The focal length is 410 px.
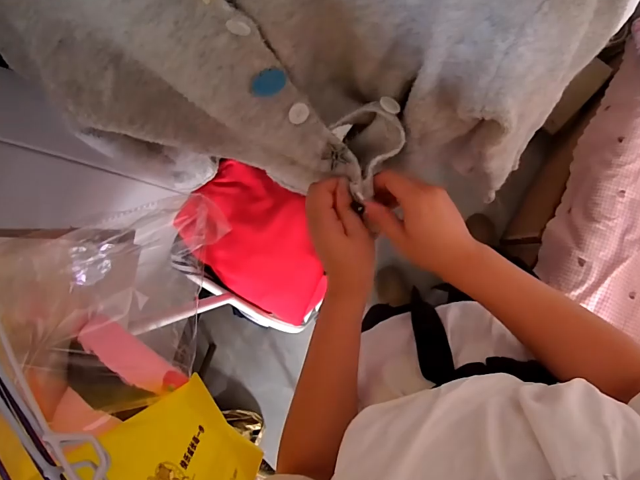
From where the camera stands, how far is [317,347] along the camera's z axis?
377mm

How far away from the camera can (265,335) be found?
130.5 centimetres

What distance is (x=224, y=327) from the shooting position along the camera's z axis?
129.2cm

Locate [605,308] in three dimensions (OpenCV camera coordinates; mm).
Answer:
(554, 119, 645)

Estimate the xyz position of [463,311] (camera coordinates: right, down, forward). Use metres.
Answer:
(0.155, 0.076, 0.415)

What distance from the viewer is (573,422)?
164 millimetres

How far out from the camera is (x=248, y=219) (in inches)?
32.67

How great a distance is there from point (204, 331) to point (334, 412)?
1.006 metres

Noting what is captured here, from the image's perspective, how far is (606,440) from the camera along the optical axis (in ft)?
0.475

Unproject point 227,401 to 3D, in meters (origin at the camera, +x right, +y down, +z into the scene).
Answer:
(-0.326, 0.509, 1.251)

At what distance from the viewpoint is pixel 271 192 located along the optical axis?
2.896 feet

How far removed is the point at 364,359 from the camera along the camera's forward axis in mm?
426

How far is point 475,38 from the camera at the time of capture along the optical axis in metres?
0.229
